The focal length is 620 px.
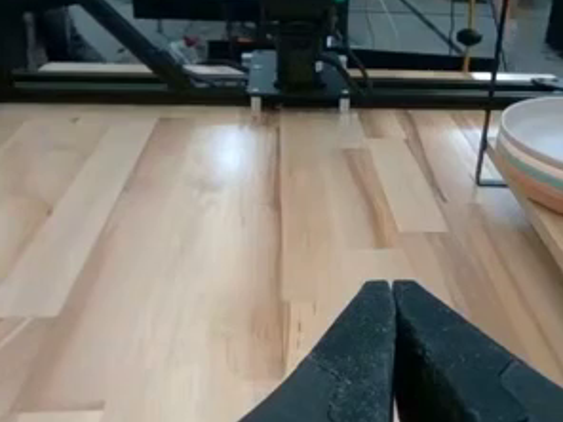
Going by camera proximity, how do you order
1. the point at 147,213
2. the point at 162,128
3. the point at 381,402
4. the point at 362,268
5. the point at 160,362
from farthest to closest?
the point at 162,128
the point at 147,213
the point at 362,268
the point at 160,362
the point at 381,402

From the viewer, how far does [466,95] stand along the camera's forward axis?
0.75 m

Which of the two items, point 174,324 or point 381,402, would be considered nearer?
point 381,402

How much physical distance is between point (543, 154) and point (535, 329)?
0.12 metres

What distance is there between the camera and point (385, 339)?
0.08m

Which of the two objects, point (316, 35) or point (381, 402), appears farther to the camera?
point (316, 35)

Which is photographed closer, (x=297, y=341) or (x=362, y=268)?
(x=297, y=341)

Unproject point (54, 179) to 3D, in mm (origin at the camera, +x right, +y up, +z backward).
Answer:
(-196, 28, -557)

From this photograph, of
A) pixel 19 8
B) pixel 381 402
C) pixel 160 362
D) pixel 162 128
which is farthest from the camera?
pixel 19 8

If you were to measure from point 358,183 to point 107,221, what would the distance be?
0.22m

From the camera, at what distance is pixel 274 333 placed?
374 mm

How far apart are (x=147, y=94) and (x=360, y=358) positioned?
2.291 ft

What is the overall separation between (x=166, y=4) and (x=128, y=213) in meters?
0.74

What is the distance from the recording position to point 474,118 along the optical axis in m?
0.73

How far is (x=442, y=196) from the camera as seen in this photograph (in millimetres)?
539

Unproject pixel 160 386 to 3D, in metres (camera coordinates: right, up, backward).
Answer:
(-0.063, -0.093, -0.335)

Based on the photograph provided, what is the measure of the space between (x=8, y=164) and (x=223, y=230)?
0.23m

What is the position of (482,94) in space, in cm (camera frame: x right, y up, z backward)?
(25.5, 14.9, -75.9)

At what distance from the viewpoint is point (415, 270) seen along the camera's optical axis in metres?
0.43

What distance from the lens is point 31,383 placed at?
33.8cm

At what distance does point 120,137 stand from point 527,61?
122.60 inches

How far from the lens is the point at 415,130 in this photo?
68.5 cm

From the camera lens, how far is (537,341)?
0.37m
